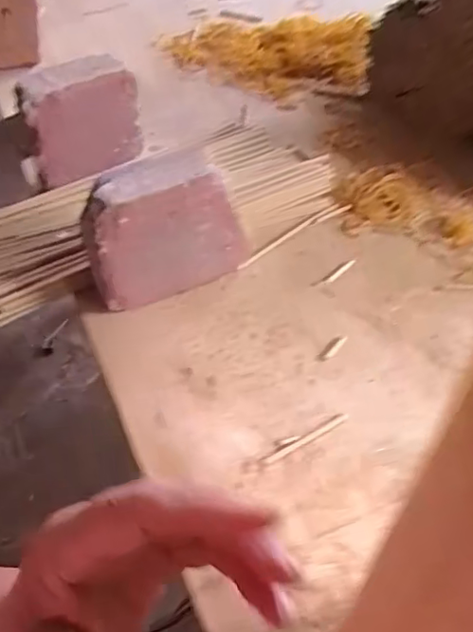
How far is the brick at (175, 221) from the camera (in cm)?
45.0
